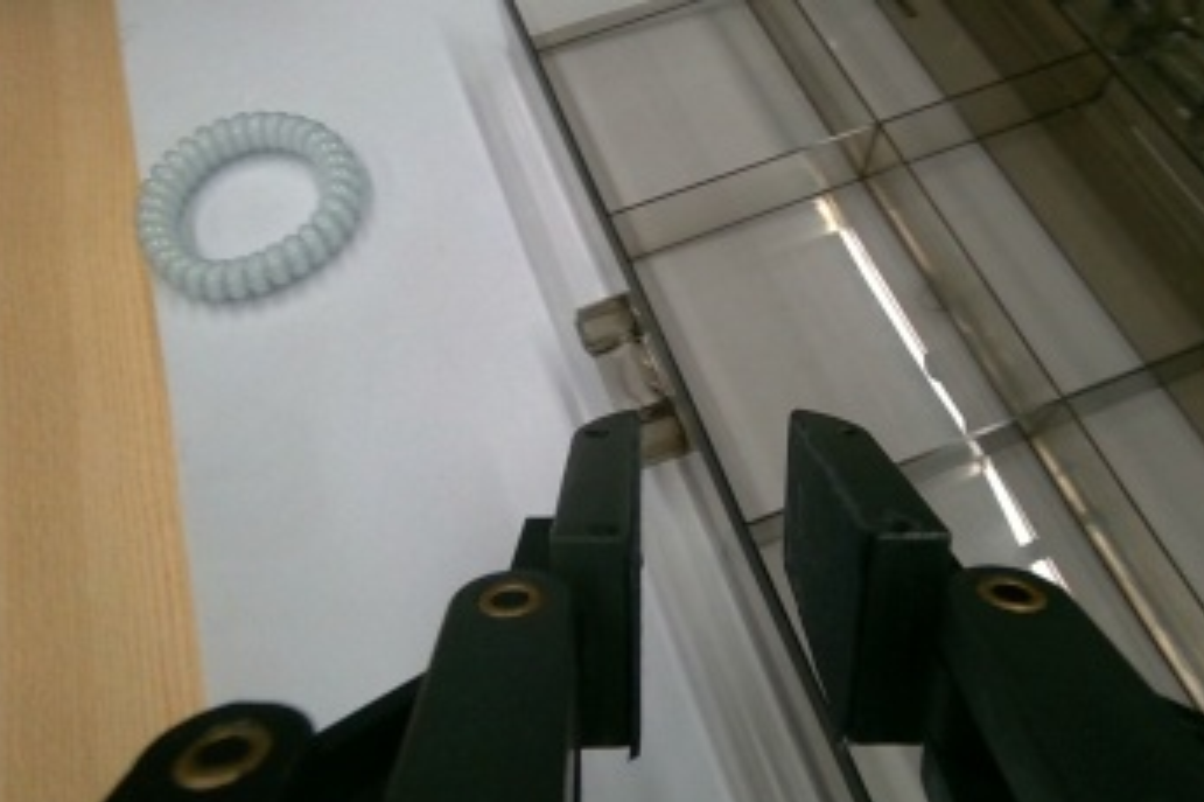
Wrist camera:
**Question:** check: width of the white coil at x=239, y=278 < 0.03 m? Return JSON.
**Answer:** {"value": false}

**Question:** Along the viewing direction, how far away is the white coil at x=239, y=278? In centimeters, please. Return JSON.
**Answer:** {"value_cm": 17.0}

